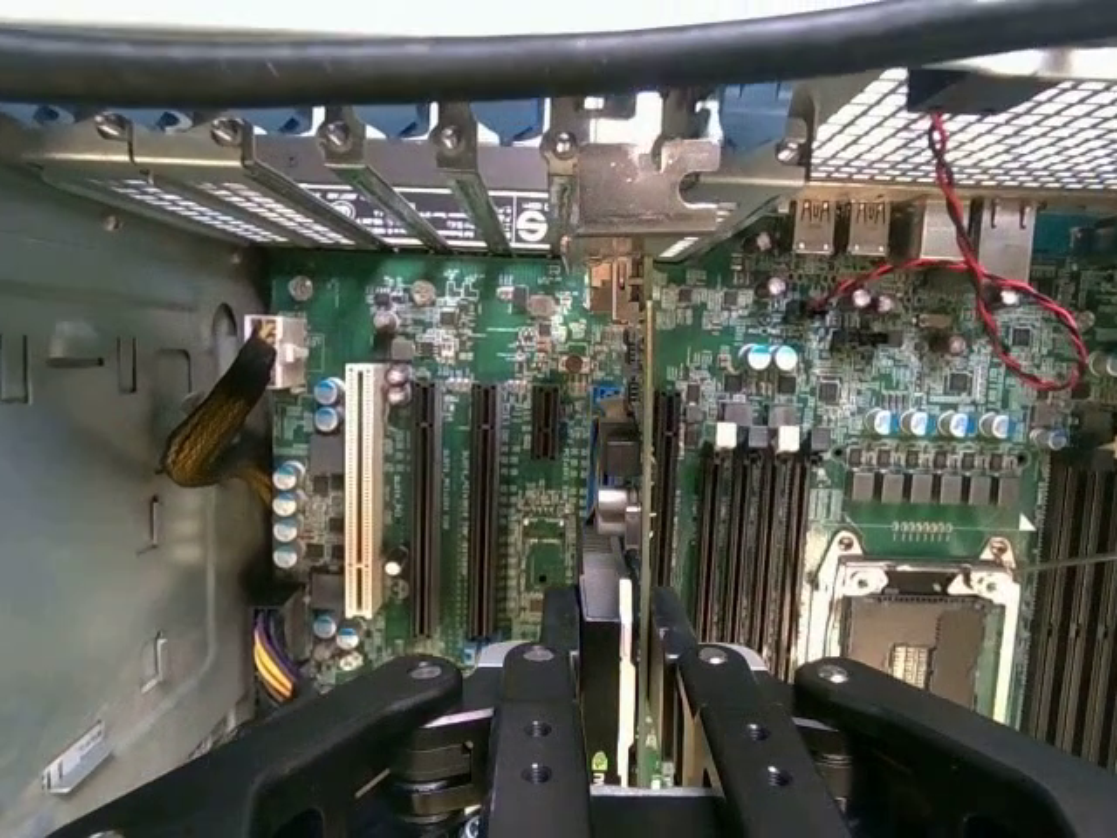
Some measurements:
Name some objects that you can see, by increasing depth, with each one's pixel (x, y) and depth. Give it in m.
- yellow and black cable: [210, 446]; 0.172 m
- yellow and black cable: [276, 674]; 0.208 m
- green computer motherboard: [870, 482]; 0.234 m

